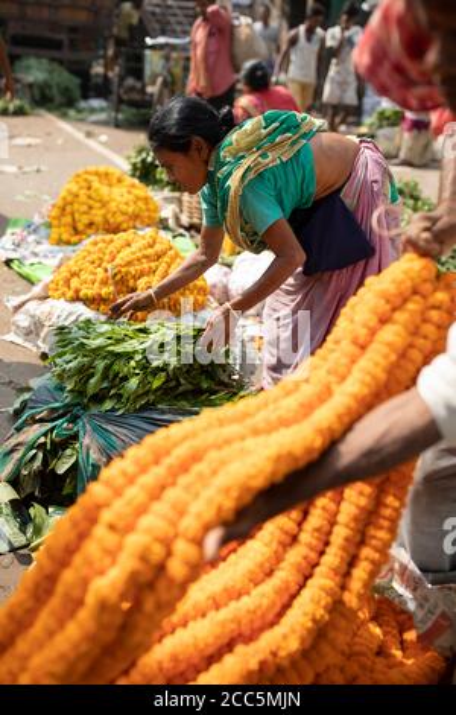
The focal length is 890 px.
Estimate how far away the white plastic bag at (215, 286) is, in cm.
547.7
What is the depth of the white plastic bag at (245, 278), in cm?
530.9
